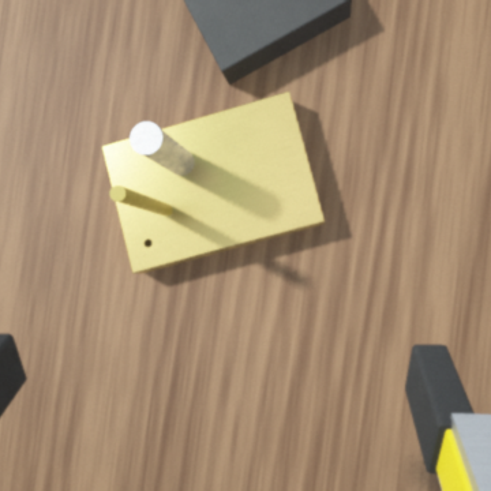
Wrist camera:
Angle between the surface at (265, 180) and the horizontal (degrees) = 0
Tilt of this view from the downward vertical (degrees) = 11
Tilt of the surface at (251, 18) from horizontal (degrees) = 0
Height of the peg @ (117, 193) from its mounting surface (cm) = 5
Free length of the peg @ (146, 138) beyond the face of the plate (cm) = 4
